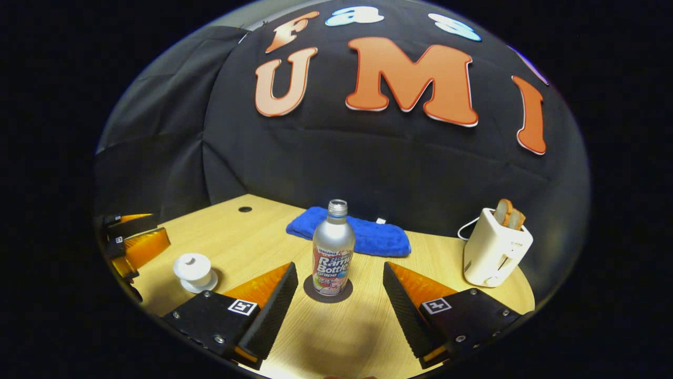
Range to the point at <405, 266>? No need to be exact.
~0.34 m

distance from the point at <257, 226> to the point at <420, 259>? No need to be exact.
~0.47 m

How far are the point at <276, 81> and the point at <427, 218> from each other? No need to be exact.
~0.71 m

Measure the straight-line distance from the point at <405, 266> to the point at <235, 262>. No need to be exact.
~0.39 m

